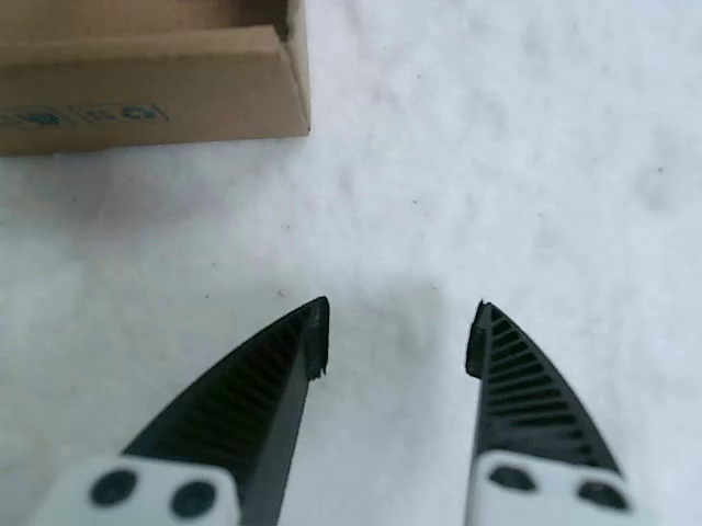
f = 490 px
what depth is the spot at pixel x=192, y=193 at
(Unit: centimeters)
17.6 centimetres
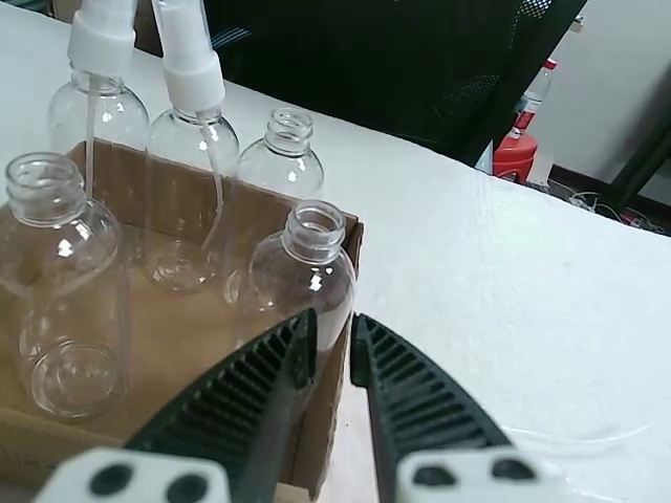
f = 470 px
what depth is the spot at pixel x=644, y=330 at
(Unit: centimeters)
34.4 centimetres
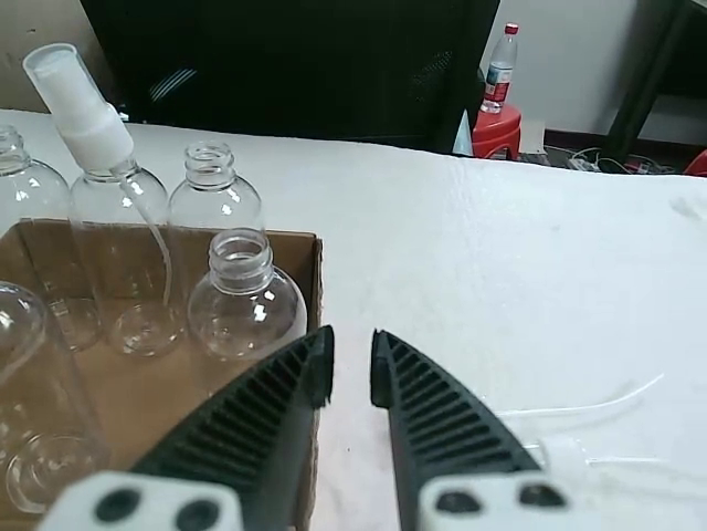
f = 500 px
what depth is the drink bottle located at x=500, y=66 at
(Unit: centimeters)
125.8 centimetres
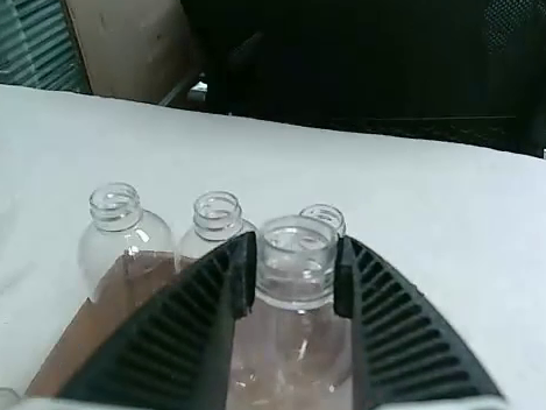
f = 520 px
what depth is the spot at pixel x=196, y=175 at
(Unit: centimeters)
46.6 centimetres
